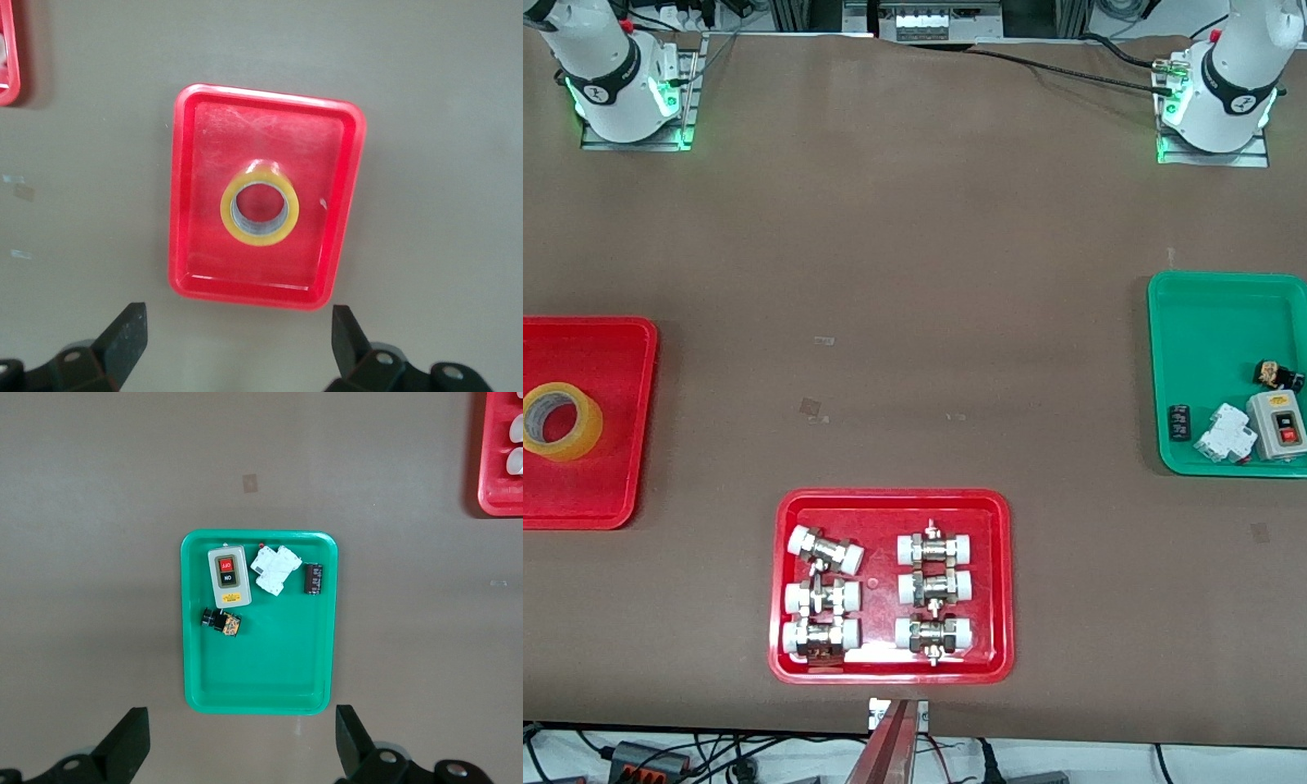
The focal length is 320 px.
Q1. Is the robot's tool lined up with the tape at pixel x=259, y=238, allowing 21 millimeters of error? (Y/N)
A1. N.

Q2. what's the forward distance to the tape at pixel x=259, y=238 from the fingertips along the tool axis
In mm, please. Leave out the unit.
A2. 296

